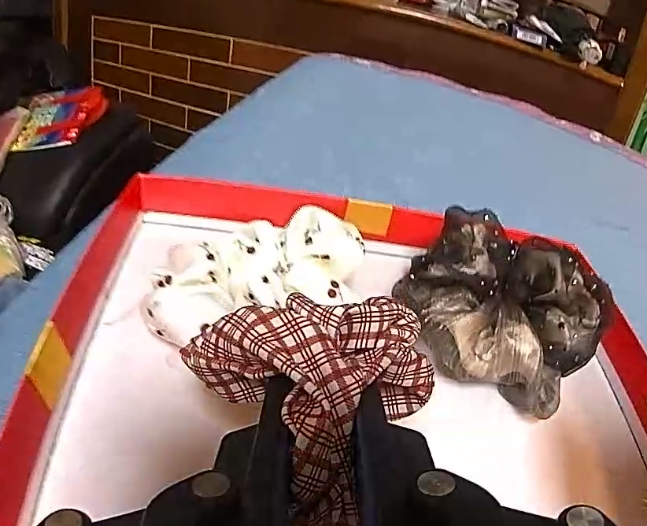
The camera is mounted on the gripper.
The estimated depth of the spot at pixel <130, 27> from the camera is 878 mm.
The depth of the spot at pixel <369, 390> is 110 mm.
Seen from the camera, the spot at pixel <464, 461> lies at a depth of 174 mm.
Of the spot at pixel <313, 100> and the spot at pixel <581, 72>, nearest the camera position is the spot at pixel <313, 100>.
When the spot at pixel <341, 338> and the spot at pixel <619, 429> are compared by camera distance, the farther is the spot at pixel <619, 429>.
Straight-line distance, the spot at pixel <464, 461> to the spot at pixel <581, 72>: 770 mm.
